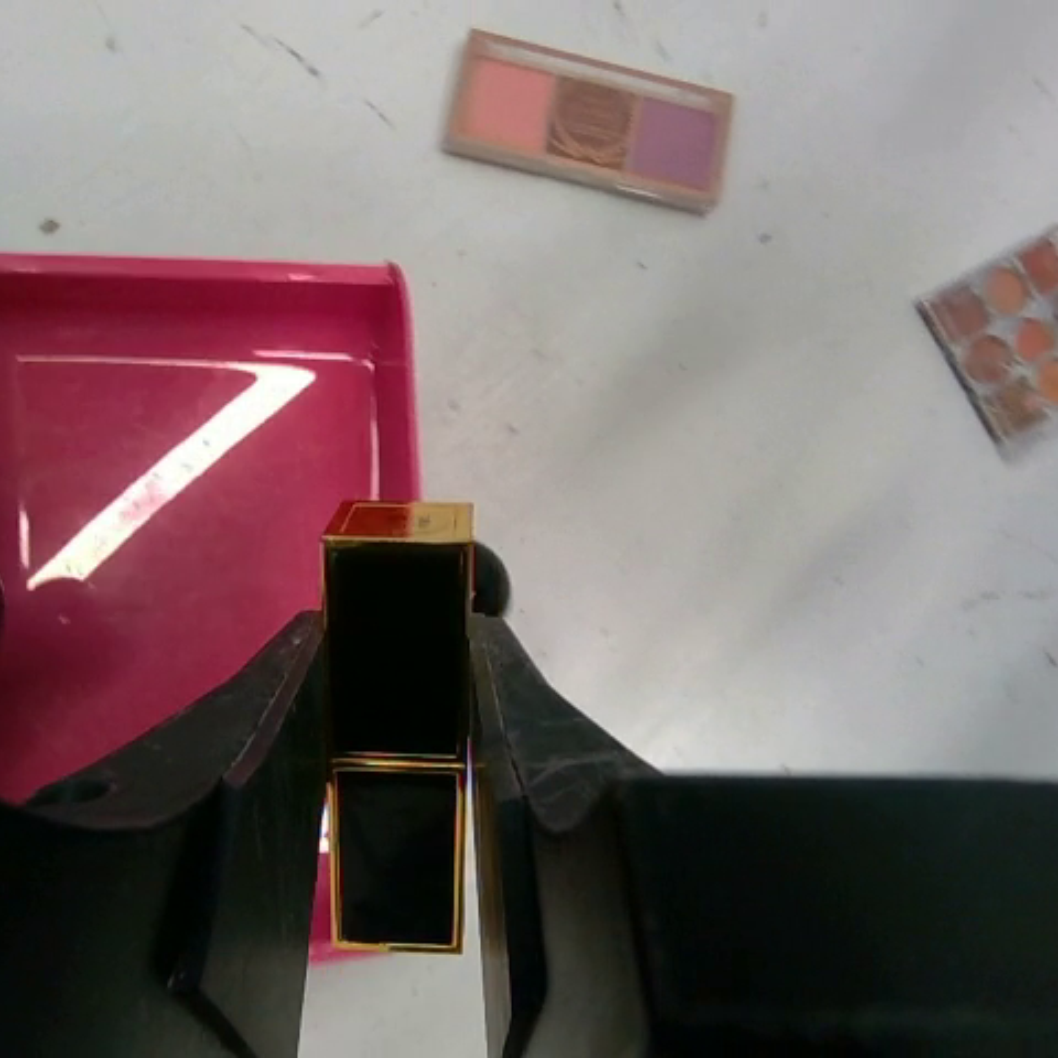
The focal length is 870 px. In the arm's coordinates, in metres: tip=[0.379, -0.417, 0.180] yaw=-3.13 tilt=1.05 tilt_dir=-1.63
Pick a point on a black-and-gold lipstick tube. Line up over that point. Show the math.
Black-and-gold lipstick tube: at (397, 596)
Where the gripper would land: (402, 634)
Offset right in the image ≈ -0.003 m
Offset up in the image ≈ 0.005 m
Image right, in the arm's axes = (cos(yaw), sin(yaw)) = (cos(-3.13), sin(-3.13)) = (-1.000, -0.012)
Image up, in the arm's axes = (-sin(yaw), cos(yaw)) = (0.012, -1.000)
Move = offset right × image right + offset up × image up = -0.003 × (-1.000, -0.012) + 0.005 × (0.012, -1.000) = (0.003, -0.005) m
Target = tip + move = (0.379, -0.417) + (0.003, -0.005) = (0.382, -0.422) m
Distance to move = √(0.003² + (-0.005)²) = 0.006 m
Lined up before the move (within 0.02 m)? 0.006 < 0.02, so yes
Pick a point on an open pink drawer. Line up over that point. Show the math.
Open pink drawer: at (142, 272)
Where the gripper would land: (402, 634)
Offset right in the image ≈ -0.060 m
Offset up in the image ≈ 0.090 m
Image right, in the arm's axes = (cos(yaw), sin(yaw)) = (cos(-3.13), sin(-3.13)) = (-1.000, -0.012)
Image up, in the arm's axes = (-sin(yaw), cos(yaw)) = (0.012, -1.000)
Move = offset right × image right + offset up × image up = -0.060 × (-1.000, -0.012) + 0.090 × (0.012, -1.000) = (0.061, -0.089) m
Target = tip + move = (0.379, -0.417) + (0.061, -0.089) = (0.440, -0.506) m
Distance to move = √(0.061² + (-0.089)²) = 0.108 m
Lined up before the move (within 0.02 m)? 0.108 ≥ 0.02, so no
